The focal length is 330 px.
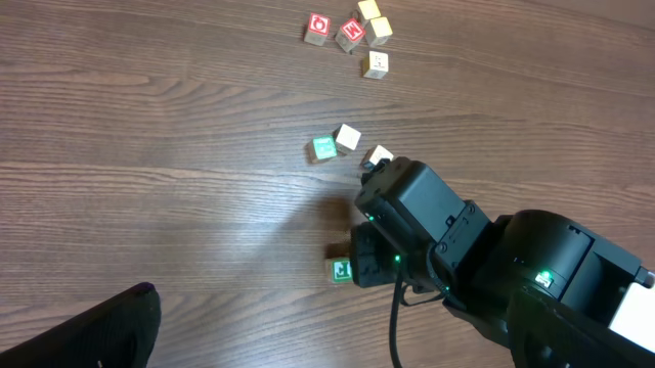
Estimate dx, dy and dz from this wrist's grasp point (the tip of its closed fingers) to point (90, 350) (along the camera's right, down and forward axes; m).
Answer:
(-0.048, 0.000, -0.028)

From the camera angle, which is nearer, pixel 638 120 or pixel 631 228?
pixel 631 228

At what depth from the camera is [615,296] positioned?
19.0 centimetres

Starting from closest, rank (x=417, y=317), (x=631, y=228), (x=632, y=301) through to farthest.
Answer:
1. (x=632, y=301)
2. (x=417, y=317)
3. (x=631, y=228)

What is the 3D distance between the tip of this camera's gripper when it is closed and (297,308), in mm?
383

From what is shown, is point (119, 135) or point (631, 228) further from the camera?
point (631, 228)

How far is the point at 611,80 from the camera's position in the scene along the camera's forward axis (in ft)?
2.333

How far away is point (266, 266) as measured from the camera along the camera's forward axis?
447 millimetres

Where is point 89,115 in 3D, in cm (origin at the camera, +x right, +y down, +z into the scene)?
(-29.8, -8.7, 40.9)

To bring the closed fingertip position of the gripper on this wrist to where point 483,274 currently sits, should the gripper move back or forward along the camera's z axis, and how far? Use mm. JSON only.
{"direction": "forward", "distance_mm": 123}

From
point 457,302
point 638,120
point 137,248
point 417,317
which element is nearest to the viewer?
point 457,302

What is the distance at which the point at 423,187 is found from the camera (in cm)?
23.5

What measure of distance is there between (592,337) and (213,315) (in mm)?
428

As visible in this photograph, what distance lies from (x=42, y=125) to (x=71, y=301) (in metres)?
0.211

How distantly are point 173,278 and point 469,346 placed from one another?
450 millimetres

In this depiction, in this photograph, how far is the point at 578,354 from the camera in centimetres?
6.7

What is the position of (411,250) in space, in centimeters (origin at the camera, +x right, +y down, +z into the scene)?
(6.4, 5.2, 25.8)

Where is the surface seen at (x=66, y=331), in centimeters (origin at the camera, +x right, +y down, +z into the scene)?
(-5.2, 2.9, 6.6)

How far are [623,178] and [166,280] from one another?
863mm

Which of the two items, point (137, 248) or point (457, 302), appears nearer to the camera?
point (457, 302)

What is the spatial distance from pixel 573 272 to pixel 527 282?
0.096 ft

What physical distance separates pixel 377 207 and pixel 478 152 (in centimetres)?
40.6

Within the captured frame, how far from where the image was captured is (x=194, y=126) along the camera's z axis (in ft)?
1.459

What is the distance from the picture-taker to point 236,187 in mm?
450

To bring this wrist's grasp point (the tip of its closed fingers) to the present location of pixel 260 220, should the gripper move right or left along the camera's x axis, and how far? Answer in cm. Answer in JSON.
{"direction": "left", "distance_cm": 9.2}

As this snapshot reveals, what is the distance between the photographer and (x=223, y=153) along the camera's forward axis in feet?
1.480

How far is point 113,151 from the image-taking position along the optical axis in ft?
1.349
